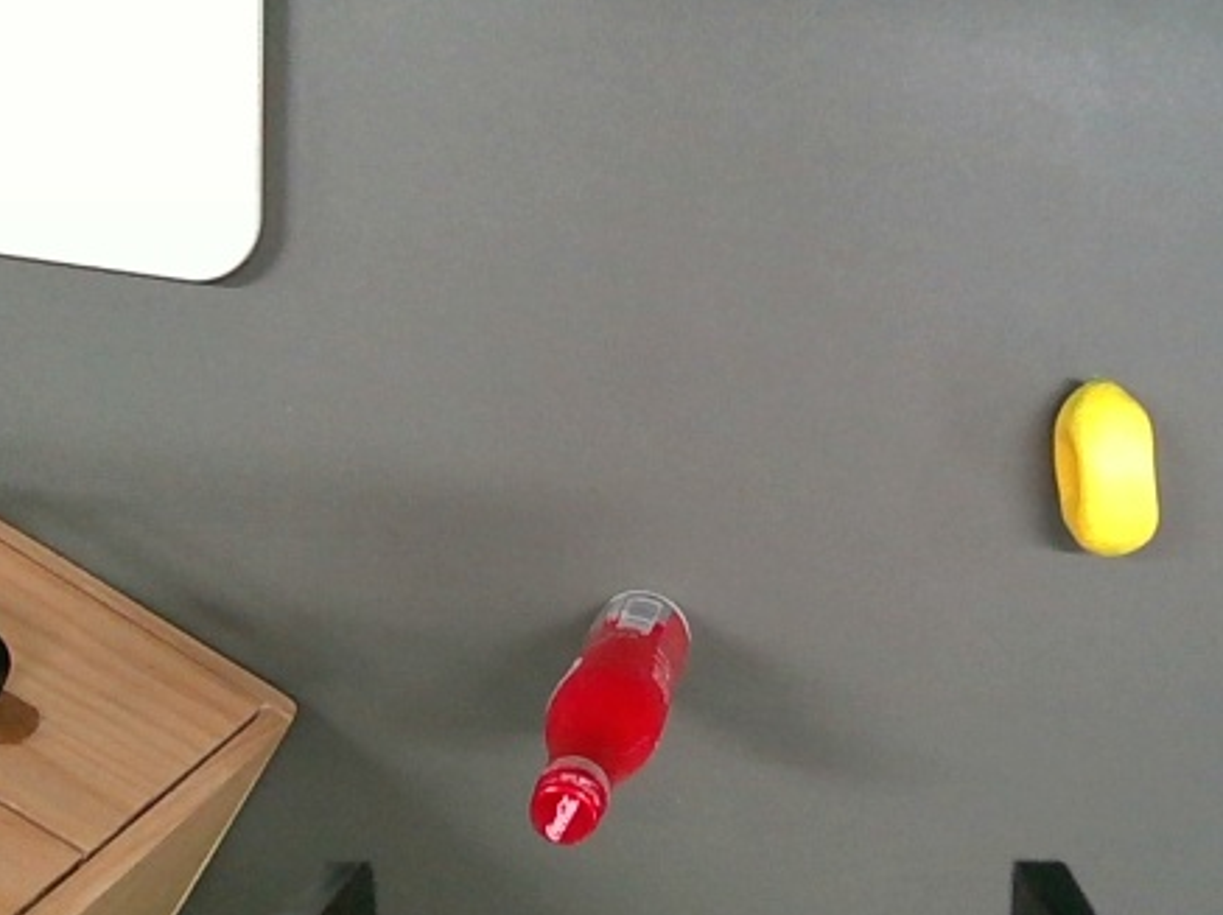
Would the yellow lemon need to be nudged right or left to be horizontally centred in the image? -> left
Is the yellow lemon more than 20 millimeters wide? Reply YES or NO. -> YES
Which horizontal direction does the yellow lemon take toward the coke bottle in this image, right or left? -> left
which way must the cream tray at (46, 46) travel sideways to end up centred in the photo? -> right
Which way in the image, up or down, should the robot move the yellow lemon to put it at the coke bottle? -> down
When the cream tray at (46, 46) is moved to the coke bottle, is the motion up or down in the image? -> down
